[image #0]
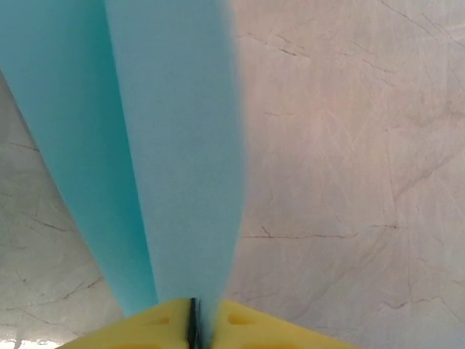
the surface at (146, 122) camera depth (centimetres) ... 13.4
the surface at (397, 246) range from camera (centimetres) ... 23.9
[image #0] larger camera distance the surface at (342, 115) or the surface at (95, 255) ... surface at (342, 115)
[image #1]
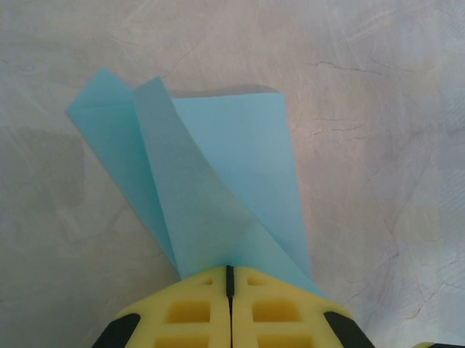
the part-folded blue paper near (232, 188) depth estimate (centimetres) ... 10.2
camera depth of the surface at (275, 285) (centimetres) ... 7.5
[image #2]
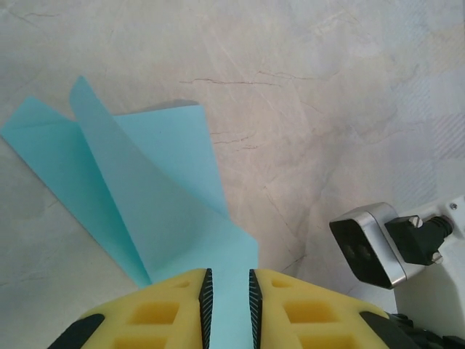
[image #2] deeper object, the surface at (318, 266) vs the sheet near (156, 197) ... surface at (318, 266)
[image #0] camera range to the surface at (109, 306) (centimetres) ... 13.5
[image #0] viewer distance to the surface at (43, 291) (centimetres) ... 12.1
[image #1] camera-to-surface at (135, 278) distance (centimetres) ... 8.5
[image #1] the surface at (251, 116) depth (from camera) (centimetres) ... 10.7
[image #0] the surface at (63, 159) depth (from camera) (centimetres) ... 11.8
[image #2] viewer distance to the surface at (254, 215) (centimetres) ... 16.0
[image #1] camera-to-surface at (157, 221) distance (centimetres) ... 8.8
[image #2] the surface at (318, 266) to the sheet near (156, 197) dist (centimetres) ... 12.9
